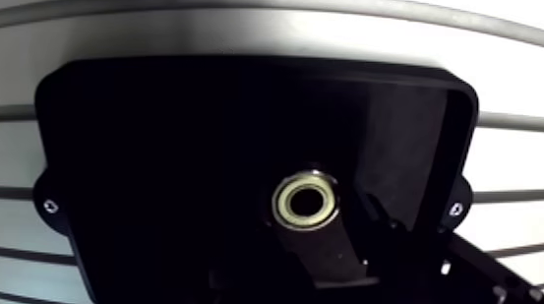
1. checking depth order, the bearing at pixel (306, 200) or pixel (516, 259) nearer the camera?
the bearing at pixel (306, 200)
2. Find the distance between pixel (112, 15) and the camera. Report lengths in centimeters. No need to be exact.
approximately 14 centimeters
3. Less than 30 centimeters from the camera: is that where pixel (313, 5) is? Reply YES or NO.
YES
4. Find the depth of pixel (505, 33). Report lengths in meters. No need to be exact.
approximately 0.16 meters
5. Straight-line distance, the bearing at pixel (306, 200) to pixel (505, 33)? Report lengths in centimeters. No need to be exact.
approximately 14 centimeters
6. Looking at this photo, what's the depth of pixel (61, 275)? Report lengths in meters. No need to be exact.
approximately 0.21 meters
